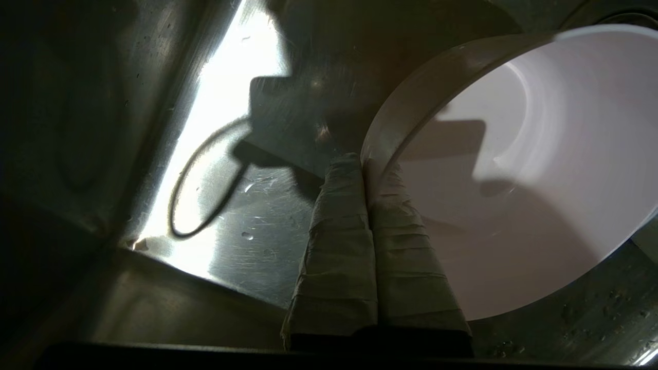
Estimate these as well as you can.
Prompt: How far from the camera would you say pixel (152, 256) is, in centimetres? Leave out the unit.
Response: 25.1

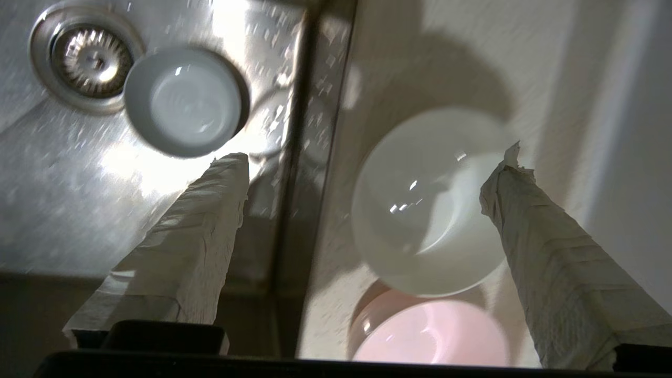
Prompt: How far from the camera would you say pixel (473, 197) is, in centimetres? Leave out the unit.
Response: 28.5

